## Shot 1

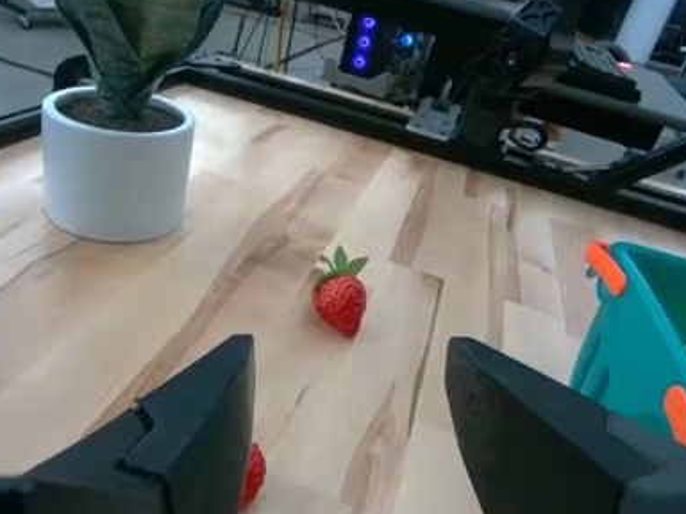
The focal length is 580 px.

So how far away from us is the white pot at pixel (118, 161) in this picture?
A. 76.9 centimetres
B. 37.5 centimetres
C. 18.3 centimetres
B. 37.5 centimetres
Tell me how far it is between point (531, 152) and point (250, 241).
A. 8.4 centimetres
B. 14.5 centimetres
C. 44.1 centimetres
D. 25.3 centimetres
C. 44.1 centimetres
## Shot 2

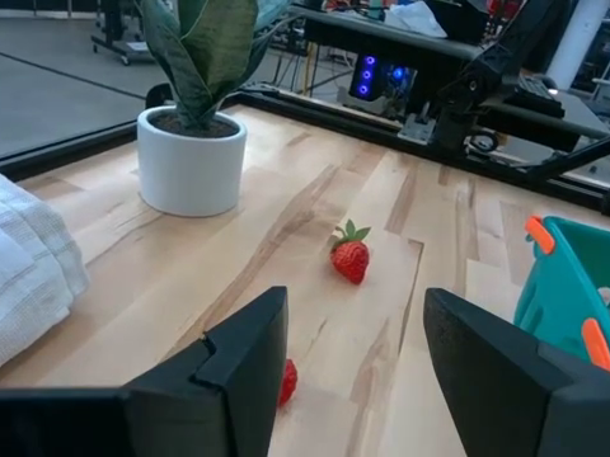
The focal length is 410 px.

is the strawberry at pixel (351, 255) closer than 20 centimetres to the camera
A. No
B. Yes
A. No
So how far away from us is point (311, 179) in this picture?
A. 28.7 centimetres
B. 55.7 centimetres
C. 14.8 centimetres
B. 55.7 centimetres
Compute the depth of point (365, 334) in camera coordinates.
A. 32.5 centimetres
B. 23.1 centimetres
A. 32.5 centimetres
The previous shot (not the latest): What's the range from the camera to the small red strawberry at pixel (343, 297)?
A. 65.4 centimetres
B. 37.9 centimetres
B. 37.9 centimetres
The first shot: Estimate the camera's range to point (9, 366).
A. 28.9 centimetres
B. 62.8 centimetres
A. 28.9 centimetres
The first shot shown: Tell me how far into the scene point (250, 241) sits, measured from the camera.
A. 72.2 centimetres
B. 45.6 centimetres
B. 45.6 centimetres
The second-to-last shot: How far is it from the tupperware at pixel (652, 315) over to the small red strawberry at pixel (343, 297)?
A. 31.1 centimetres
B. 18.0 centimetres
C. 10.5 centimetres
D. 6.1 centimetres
B. 18.0 centimetres
